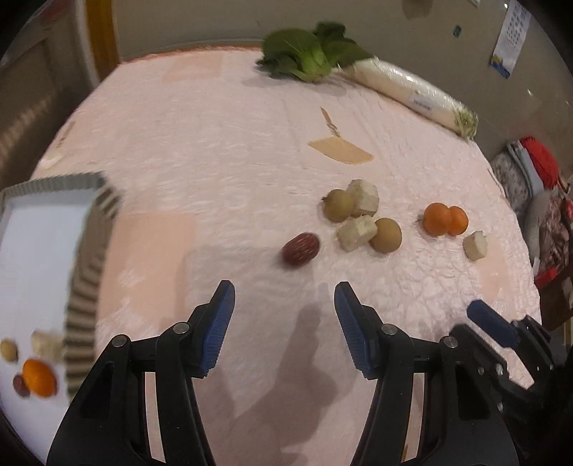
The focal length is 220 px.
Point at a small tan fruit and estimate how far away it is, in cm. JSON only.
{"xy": [386, 240], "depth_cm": 15.8}
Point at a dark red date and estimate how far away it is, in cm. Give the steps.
Position in the image: (301, 250)
Edges: (284, 261), (318, 238)
Size in the image = sqrt((318 - 284)^2 + (261 - 238)^2) = 41 px
Actual size ≈ 2.8 cm
Distance from the camera = focal length * actual size / size in the image = 220 * 2.8 / 41 = 15.0 cm
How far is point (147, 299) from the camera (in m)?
0.125
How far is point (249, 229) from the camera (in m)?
0.161
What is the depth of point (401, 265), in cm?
16.9
